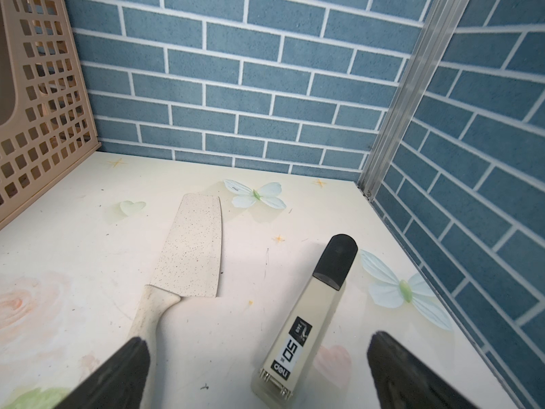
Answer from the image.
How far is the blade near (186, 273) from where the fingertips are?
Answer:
0.171m
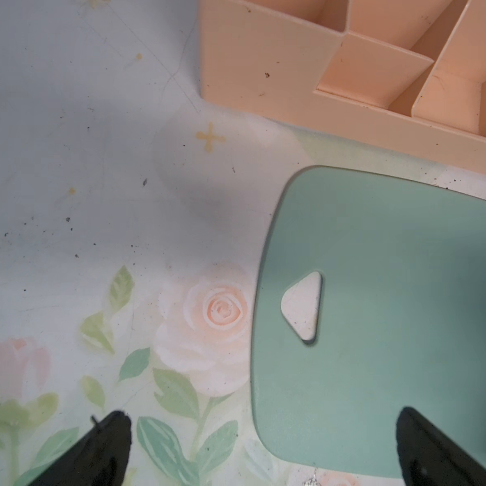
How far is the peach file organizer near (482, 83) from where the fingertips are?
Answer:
0.311m
